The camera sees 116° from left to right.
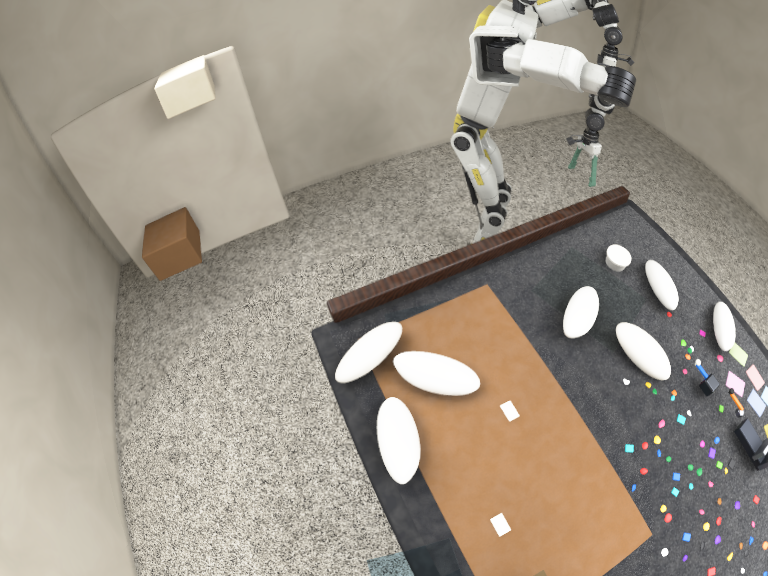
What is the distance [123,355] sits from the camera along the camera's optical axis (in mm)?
2128

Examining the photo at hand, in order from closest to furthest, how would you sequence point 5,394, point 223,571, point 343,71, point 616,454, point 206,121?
point 616,454
point 5,394
point 223,571
point 206,121
point 343,71

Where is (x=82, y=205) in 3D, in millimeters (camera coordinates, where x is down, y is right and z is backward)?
(-614, -2243, -2148)

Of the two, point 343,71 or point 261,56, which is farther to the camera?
point 343,71

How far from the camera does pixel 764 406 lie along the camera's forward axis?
0.82 metres

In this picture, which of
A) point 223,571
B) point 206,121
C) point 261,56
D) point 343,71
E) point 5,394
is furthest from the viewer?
point 343,71

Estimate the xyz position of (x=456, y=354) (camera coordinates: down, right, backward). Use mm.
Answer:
(202, 220, -1126)

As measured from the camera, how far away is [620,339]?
102.8cm

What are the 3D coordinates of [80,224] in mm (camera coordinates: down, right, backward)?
(-469, -2242, -2144)

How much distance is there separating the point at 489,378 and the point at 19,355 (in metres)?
2.06

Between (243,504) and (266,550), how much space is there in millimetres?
258

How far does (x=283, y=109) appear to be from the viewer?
7.882ft

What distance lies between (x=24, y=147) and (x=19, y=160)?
0.460ft

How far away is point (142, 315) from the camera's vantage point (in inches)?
91.46

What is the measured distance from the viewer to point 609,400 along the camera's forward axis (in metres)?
0.97

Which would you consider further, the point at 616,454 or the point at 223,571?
the point at 223,571

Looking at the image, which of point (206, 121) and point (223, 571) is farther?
point (206, 121)

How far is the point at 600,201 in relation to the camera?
1.41m

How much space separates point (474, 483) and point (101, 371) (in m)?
2.27

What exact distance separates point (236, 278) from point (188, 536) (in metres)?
1.65

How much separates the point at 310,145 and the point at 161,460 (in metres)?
2.37

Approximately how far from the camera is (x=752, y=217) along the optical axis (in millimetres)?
2372

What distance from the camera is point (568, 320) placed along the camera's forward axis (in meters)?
1.06
